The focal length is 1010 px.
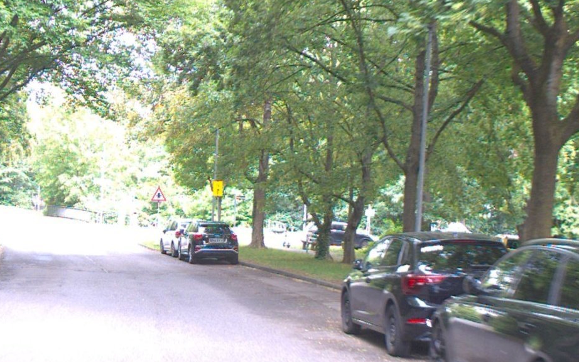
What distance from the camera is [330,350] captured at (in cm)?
1249

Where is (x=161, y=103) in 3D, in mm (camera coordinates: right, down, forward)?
(-5911, -3381, 46485)

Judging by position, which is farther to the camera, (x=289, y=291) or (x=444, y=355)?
(x=289, y=291)

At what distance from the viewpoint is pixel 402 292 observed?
1214cm

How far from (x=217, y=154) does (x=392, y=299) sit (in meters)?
37.9

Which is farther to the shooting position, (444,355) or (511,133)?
(511,133)

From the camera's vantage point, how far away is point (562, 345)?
6392mm

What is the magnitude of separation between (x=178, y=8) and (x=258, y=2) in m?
10.8

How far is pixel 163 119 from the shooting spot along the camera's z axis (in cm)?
4515

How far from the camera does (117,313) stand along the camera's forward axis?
17208 millimetres

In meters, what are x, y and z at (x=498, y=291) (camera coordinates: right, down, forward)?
(1.70, 0.86, 8.32)

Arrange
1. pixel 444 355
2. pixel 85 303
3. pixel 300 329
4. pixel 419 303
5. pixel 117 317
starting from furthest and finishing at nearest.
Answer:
pixel 85 303 > pixel 117 317 > pixel 300 329 > pixel 419 303 > pixel 444 355

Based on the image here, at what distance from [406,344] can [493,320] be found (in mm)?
4179

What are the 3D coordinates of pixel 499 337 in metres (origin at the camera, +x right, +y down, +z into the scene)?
(1.58, 1.13, 7.70)

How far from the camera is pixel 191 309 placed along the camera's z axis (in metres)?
18.3

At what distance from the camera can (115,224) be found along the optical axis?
74880 millimetres

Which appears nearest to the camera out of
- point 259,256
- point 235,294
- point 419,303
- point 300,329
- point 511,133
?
point 419,303

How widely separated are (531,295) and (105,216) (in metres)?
71.1

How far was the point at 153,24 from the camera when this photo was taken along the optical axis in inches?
1226

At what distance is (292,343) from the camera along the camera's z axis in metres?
13.2

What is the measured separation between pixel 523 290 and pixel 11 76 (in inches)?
1123

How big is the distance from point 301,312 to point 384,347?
5027 mm
